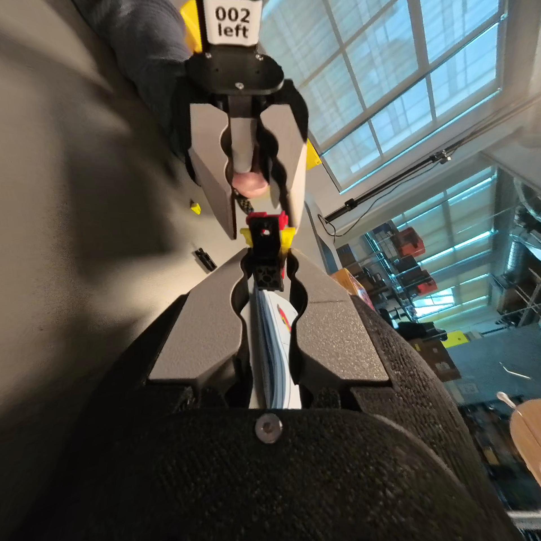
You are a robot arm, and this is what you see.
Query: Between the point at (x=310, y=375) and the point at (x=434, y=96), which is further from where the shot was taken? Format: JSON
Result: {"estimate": "point at (x=434, y=96)"}
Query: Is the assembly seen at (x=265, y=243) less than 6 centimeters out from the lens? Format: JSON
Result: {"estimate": false}
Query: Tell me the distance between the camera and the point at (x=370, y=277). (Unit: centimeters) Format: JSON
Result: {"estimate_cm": 434.6}
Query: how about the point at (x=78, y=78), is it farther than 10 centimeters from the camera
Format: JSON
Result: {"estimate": true}
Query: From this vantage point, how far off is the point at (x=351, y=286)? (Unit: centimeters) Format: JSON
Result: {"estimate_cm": 45.6}
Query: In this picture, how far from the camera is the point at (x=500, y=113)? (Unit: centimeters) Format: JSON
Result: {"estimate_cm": 275.9}
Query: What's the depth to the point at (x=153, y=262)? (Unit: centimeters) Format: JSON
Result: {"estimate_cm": 15.4}
